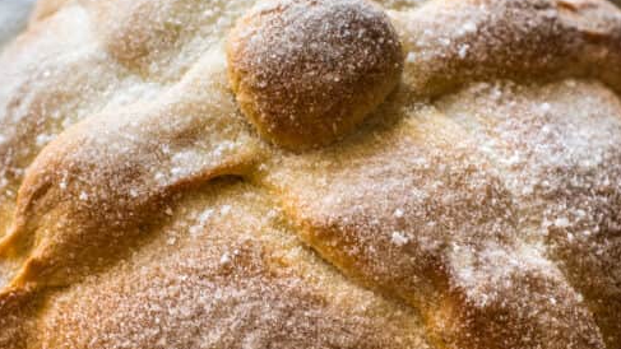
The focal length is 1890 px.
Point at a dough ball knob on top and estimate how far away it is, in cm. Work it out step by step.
Position in the image: (313, 65)
Endpoints: (236, 94), (395, 33)
Apparent span = √((395 - 236)² + (94 - 33)²) = 170 px
Physical span ≈ 5.7 cm
Depth = focal length × physical span / apparent span = 1890 × 5.7 / 170 = 63.4 cm
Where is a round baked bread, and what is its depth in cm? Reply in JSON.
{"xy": [309, 220], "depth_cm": 61.5}
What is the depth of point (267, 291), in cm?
61.4
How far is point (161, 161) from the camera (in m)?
0.628
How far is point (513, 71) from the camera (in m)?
0.663
